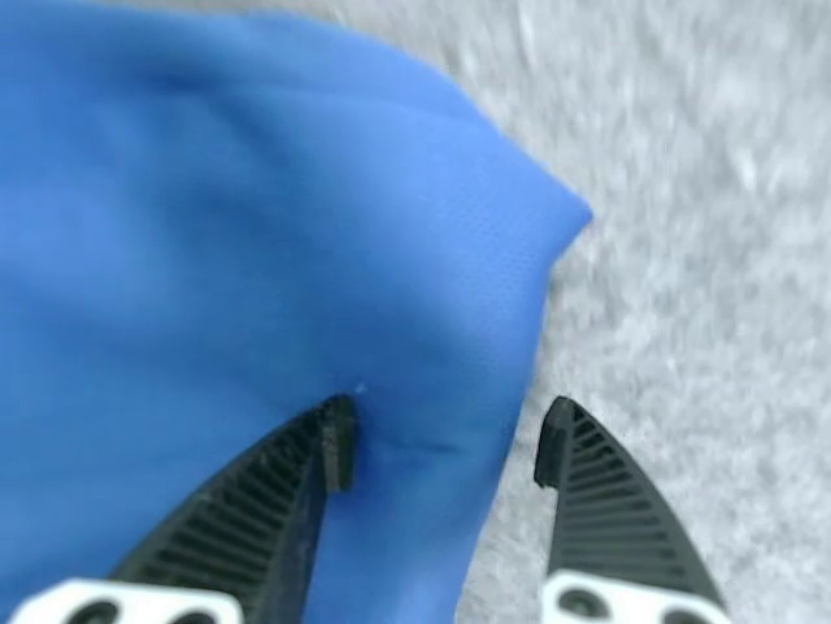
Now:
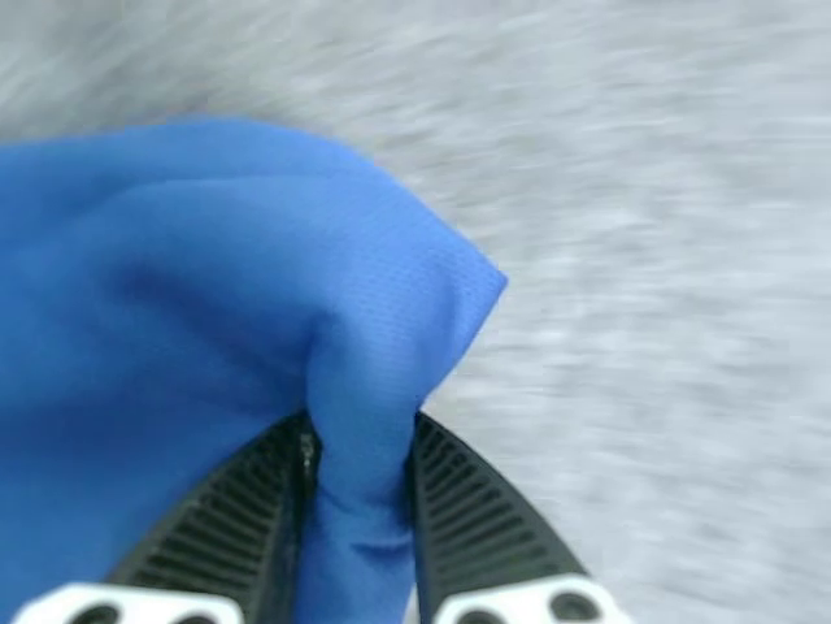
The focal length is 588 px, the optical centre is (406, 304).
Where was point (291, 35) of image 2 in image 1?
out of view
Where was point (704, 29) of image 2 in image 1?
out of view
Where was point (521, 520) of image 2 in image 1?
on the gripper
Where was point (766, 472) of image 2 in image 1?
out of view
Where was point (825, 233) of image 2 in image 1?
out of view
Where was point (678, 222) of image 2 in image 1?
out of view
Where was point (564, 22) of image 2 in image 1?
out of view
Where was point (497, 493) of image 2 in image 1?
on the gripper
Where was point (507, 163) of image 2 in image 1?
out of view
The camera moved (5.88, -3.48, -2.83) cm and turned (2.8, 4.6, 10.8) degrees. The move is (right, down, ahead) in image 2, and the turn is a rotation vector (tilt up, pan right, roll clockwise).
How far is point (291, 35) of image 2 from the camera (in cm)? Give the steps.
Same point in image 1: out of view, so can't triangulate
Depth ≈ 17.6 cm
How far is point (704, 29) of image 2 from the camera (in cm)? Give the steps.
Same point in image 1: out of view, so can't triangulate
Depth ≈ 16.9 cm
